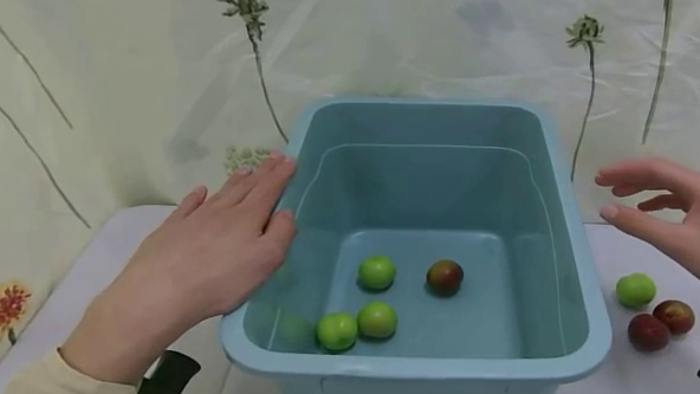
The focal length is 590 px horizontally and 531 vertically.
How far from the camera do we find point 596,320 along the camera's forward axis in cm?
32.8

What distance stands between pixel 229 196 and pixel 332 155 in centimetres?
18.3

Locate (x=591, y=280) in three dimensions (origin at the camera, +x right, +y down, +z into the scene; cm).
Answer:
(15.3, 5.9, 35.4)

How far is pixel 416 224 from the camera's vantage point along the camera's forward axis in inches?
24.60

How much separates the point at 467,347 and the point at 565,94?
282mm

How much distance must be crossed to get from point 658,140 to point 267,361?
43.3 cm

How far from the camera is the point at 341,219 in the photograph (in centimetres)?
62.0

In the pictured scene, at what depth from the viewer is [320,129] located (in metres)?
0.53

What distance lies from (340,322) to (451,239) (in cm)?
17.5

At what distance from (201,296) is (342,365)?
0.09 m

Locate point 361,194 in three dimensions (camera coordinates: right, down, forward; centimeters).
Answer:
(1.3, -0.3, 61.1)

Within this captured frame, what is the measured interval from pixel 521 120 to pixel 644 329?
0.24m

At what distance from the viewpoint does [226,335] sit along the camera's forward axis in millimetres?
349

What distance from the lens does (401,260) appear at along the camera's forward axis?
605 millimetres

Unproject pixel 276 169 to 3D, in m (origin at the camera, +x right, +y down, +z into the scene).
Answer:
(-0.054, -0.023, 0.453)

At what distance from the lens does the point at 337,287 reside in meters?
0.58

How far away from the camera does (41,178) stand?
0.60 metres

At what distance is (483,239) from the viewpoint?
612 millimetres
